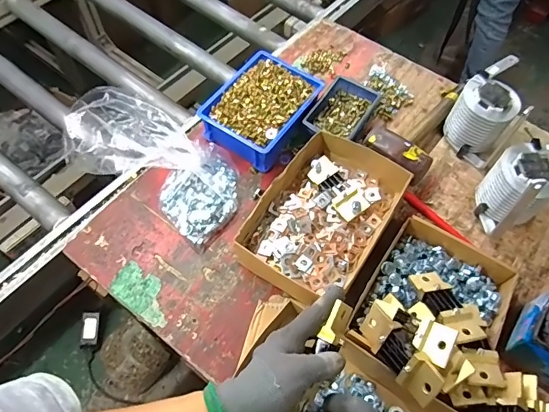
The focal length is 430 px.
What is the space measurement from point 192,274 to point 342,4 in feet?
2.484

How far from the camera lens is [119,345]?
1251 millimetres

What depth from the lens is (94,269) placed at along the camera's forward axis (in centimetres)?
66.2

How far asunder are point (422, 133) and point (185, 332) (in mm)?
525

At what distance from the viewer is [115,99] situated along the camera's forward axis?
2.454 feet

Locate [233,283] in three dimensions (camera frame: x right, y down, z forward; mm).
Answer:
(-63, 118, 652)

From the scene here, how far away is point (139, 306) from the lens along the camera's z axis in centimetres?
63.5

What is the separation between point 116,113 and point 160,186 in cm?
14.6

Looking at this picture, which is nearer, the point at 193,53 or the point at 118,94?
the point at 118,94

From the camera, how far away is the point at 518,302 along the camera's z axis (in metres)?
0.646

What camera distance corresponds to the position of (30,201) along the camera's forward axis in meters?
0.755

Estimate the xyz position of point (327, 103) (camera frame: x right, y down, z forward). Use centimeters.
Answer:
(10.1, -19.3, 80.1)

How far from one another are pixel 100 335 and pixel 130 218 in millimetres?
814

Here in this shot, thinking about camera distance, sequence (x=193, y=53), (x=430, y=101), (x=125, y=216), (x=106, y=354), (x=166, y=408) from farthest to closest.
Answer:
1. (x=106, y=354)
2. (x=193, y=53)
3. (x=430, y=101)
4. (x=125, y=216)
5. (x=166, y=408)

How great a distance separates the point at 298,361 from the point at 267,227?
30.5 centimetres

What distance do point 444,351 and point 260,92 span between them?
50.7 cm

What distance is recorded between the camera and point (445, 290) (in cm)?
59.3

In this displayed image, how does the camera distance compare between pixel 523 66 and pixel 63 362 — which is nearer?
pixel 63 362

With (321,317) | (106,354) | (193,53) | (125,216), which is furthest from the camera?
(106,354)

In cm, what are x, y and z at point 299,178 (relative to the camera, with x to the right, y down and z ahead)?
(4.4, -4.7, 73.4)

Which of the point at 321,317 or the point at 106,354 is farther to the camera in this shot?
the point at 106,354

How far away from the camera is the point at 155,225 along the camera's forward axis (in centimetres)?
69.9

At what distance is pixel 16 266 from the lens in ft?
2.247
